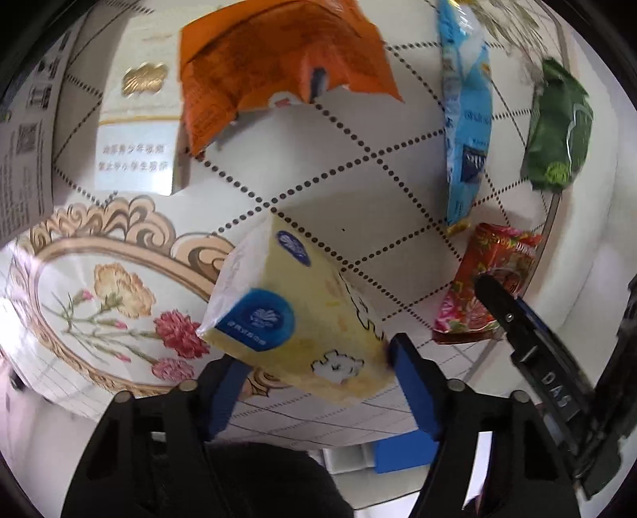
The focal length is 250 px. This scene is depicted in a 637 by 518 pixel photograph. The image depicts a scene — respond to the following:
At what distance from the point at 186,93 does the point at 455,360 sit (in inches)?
11.05

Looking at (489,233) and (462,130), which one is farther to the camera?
(489,233)

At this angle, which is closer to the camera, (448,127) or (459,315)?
(448,127)

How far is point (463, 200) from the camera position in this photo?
0.363 ft

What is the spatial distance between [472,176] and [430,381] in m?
0.102

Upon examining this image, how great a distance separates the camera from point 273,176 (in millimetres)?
94

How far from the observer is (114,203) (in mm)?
83

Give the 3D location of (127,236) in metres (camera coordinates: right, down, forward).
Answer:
(-0.096, -0.017, 0.093)

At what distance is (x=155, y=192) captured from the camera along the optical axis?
0.086 meters

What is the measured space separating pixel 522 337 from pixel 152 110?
0.739 feet

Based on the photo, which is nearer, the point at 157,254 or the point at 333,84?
the point at 333,84

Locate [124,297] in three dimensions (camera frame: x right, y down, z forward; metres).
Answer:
(-0.113, 0.016, 0.108)

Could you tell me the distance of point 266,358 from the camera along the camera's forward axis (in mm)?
82

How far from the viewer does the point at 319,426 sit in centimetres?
22.1

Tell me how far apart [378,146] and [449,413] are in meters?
0.107

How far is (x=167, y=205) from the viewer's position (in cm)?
9.1

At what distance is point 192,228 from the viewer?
0.323ft

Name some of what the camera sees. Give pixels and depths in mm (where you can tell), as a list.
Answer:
- orange bag (279, 60)
- yellow tissue pack (295, 319): 77 mm
- white flat packet (139, 132): 71 mm
- patterned table (358, 159): 96 mm
